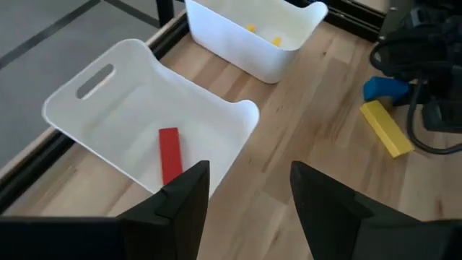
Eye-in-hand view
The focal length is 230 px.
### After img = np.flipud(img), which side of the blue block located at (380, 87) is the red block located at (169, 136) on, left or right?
Left

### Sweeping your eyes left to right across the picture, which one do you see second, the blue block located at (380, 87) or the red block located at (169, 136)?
The blue block

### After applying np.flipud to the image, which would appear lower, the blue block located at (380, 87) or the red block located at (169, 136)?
The blue block

